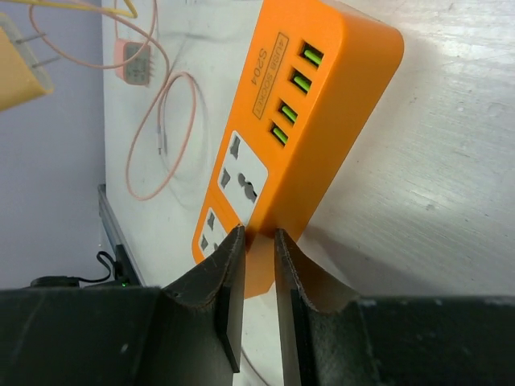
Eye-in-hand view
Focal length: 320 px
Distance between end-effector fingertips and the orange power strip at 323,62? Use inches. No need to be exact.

3 in, roughly.

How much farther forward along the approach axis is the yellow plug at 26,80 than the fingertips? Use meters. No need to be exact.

0.07 m forward.

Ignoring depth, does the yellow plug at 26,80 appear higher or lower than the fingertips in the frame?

The yellow plug at 26,80 is higher in the frame.

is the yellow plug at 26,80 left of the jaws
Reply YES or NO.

YES.

